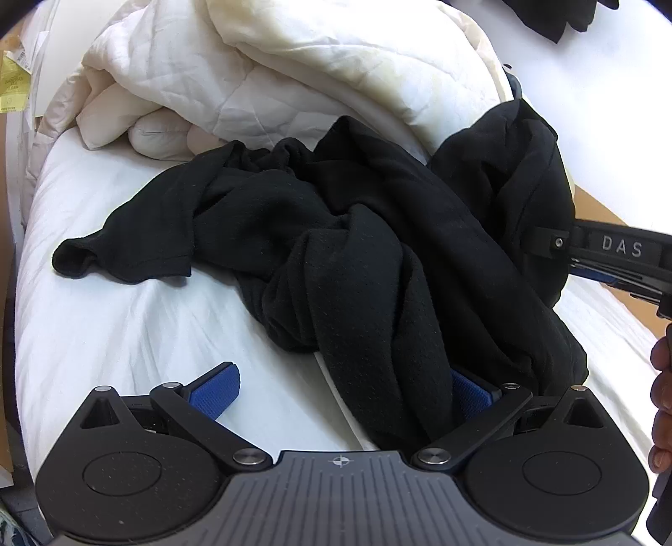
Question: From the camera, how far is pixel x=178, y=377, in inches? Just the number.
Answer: 6

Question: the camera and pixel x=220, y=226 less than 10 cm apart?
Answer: No

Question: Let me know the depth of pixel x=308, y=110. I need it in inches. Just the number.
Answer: 11

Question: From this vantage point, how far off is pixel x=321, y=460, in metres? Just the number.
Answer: 0.06

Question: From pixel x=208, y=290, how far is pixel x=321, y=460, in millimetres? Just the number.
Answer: 166

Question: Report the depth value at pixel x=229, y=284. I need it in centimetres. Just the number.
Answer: 21

